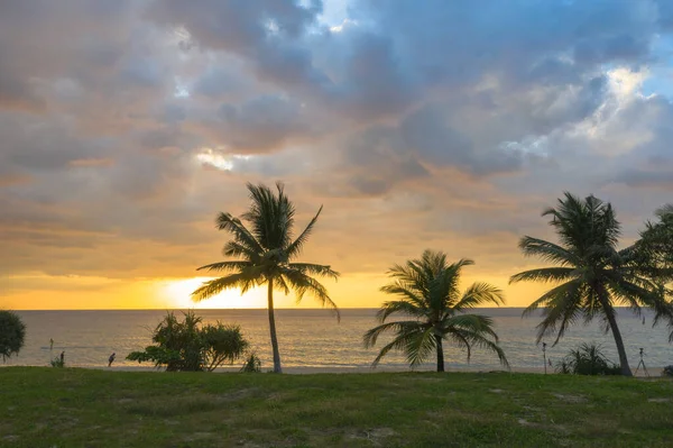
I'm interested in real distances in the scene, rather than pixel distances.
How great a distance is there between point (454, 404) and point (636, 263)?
17.0m

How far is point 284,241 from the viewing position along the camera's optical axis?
27688mm

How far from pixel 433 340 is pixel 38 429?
15.7 meters

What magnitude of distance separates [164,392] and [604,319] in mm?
24021

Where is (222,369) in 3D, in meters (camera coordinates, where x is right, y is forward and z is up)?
(-9.36, 41.72, -11.99)

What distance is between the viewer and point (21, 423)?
12.8 meters

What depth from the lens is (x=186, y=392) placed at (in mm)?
16688

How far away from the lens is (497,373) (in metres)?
21.0

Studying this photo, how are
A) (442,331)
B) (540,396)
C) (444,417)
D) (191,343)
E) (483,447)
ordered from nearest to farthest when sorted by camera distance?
(483,447), (444,417), (540,396), (442,331), (191,343)

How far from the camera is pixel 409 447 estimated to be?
34.8 ft

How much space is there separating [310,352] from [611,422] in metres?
66.7

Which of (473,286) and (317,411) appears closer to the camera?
(317,411)

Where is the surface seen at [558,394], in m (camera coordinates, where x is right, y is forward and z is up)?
(6.85, 15.70, -5.27)

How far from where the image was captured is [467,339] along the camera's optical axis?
24.1 metres

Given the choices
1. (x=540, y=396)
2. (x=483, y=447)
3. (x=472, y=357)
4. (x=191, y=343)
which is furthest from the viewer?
(x=472, y=357)

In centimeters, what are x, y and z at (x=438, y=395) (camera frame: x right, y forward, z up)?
(312, 1562, -528)

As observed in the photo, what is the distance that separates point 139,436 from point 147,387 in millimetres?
5873

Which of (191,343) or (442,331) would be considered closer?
(442,331)

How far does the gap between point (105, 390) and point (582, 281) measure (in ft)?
72.2

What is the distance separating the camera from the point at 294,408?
13898mm

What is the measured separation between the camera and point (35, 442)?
11.3m

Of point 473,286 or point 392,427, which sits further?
point 473,286

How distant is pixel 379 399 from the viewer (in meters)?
15.1
